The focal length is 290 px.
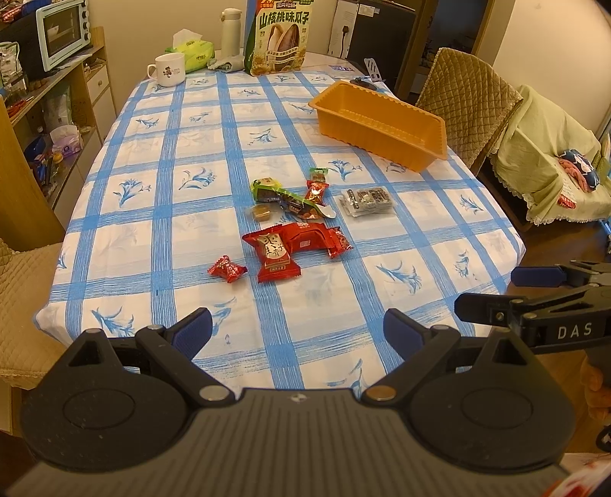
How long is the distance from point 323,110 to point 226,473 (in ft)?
1.699

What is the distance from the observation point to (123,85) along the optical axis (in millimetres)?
1179

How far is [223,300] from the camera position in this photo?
0.300 m

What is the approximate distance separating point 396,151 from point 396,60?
980 mm

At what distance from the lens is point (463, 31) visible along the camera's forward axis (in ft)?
9.406

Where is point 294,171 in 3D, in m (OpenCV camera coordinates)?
(-0.006, -0.113, 0.451)

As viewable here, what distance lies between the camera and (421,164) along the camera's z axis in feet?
1.594

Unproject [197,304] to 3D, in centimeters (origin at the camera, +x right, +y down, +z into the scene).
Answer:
(-11.0, 6.8, 29.3)

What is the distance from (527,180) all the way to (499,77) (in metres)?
1.199

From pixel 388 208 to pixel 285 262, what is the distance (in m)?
0.197

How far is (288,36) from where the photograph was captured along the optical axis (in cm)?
66.3

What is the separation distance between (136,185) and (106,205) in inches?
2.30

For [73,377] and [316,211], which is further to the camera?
[316,211]

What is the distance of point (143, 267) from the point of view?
310mm

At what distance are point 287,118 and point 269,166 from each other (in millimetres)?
180

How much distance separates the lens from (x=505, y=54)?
130.7cm

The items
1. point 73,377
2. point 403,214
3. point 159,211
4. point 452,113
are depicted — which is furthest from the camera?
point 452,113

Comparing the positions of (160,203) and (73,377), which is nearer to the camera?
(73,377)

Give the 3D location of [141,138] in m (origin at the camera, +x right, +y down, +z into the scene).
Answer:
(-0.307, -0.202, 0.473)

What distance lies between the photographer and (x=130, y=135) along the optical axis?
47.7cm

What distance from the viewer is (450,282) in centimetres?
35.7

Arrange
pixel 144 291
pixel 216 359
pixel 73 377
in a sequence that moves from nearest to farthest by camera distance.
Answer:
1. pixel 73 377
2. pixel 216 359
3. pixel 144 291

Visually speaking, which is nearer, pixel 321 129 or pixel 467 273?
pixel 467 273
